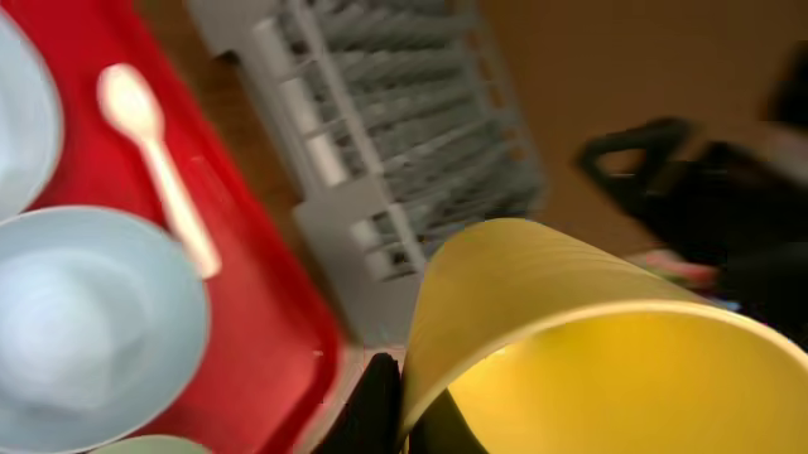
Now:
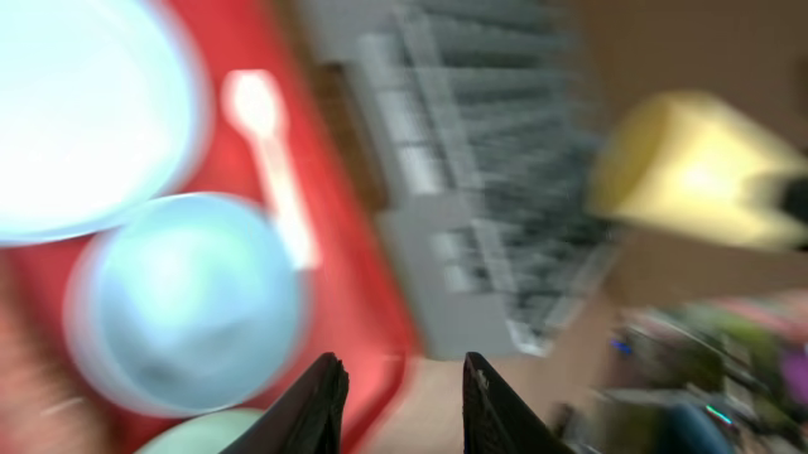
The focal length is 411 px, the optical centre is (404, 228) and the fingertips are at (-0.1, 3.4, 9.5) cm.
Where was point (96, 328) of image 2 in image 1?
out of view
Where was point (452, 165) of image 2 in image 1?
[364, 152]
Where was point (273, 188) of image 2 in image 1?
[165, 193]
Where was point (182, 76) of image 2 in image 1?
[39, 78]
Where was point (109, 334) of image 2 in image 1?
out of view
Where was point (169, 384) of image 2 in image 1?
[56, 421]
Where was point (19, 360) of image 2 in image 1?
out of view
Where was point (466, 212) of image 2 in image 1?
[383, 198]
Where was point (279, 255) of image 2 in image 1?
[179, 265]
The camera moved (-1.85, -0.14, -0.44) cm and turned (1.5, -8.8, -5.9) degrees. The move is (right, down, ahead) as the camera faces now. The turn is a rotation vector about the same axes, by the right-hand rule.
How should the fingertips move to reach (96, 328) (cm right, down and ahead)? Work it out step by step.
In image 1: out of view, so can't triangulate
Estimated depth ≈ 21.1 cm
Right of the camera ≈ -16.0 cm
Down from the camera ≈ 5.2 cm
Offset = (right, down, depth) - fingertips = (-16.0, 5.2, 21.1) - (-0.1, 3.4, 9.5) = (-15.9, 1.8, 11.6) cm
Between the fingers? no
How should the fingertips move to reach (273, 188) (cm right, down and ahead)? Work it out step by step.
In image 1: (165, 193)
Lens distortion: small
Without the rotation = (165, 193) rotated by (-1.5, 8.8, 5.9) degrees = (247, 186)
Shift in x = 247 - 273 = -26 px
Pixels from centre = 247 - 404 = -157 px
Depth = (focal length * move right - pixels from centre * move ahead) / shift = (411 * (-1.85) - (-157) * (-0.44)) / (-26) = (-760.35 - 69.08) / (-26) = -829.43 / (-26) = 31.9 cm
Right of the camera = (x - centre x) * depth / focal length = (273 - 404) * 31.9 / 411 = -10.2 cm
Down from the camera = (y - centre y) * depth / focal length = (188 - 228) * 31.9 / 411 = -3.1 cm
Offset = (right, down, depth) - fingertips = (-10.2, -3.1, 31.9) - (-0.1, 3.4, 9.5) = (-10.1, -6.5, 22.4) cm
Between the fingers? no
